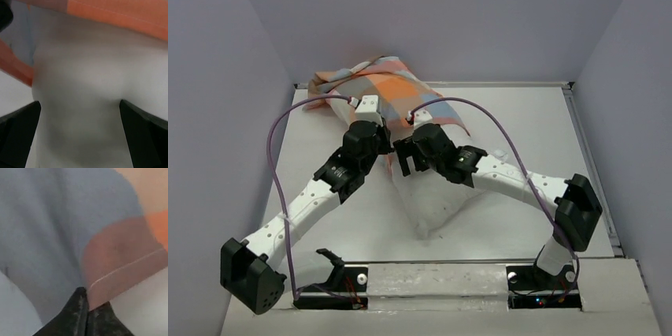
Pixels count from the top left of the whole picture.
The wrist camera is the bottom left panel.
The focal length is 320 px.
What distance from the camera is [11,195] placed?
255 mm

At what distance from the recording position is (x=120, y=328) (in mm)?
96

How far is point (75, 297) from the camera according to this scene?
0.427ft

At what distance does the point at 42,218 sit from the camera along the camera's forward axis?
0.808 ft

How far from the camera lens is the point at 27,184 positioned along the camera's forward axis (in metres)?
0.253

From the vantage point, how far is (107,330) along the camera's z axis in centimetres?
9.3

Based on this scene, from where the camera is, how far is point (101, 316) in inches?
4.16

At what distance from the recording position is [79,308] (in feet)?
0.376

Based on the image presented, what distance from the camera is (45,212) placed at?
0.247m
